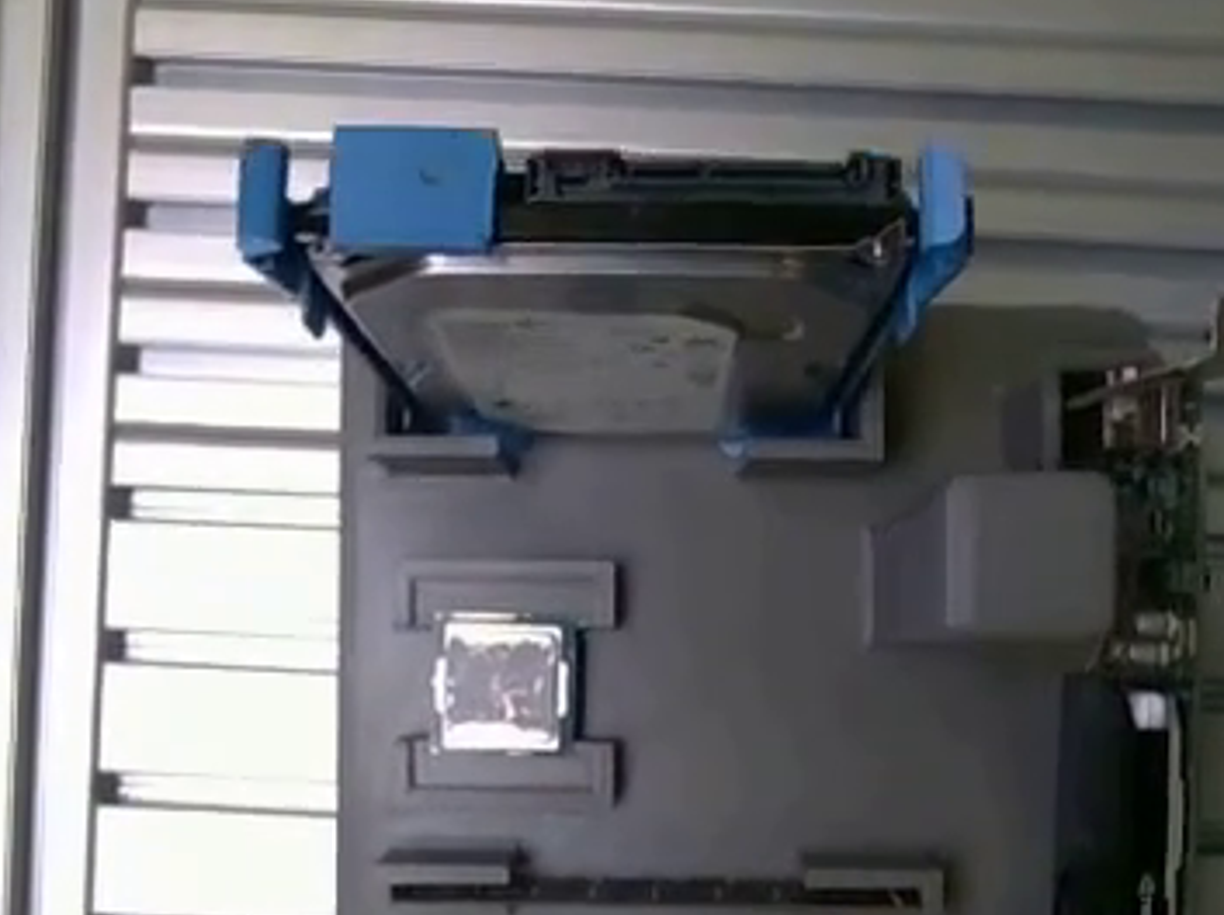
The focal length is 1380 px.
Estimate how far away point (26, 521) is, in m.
0.375
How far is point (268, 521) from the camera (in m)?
0.376
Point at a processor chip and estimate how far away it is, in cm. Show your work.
Pixel: (507, 667)
Edge pixels: (435, 684), (570, 684)
Apparent span = 570 - 435 = 135 px
Physical span ≈ 3.5 cm
Distance = focal length * physical span / apparent span = 1380 * 3.5 / 135 = 35.8 cm
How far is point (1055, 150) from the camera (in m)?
0.374
